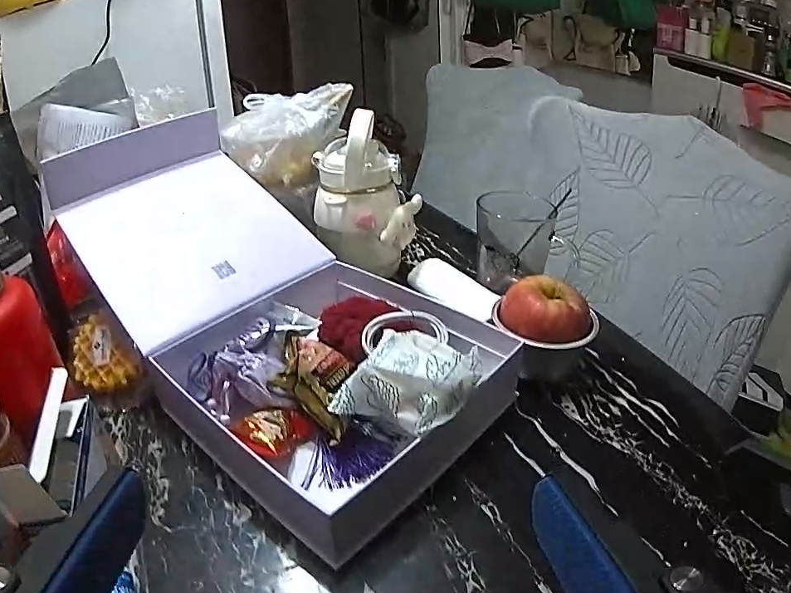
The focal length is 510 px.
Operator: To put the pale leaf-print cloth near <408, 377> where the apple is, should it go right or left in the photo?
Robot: right
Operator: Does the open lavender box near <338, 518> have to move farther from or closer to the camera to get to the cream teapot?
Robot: farther
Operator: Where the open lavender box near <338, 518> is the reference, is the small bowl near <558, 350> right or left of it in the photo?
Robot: right
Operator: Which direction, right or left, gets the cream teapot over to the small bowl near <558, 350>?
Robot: right
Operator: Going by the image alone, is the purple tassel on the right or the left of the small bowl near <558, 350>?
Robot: left
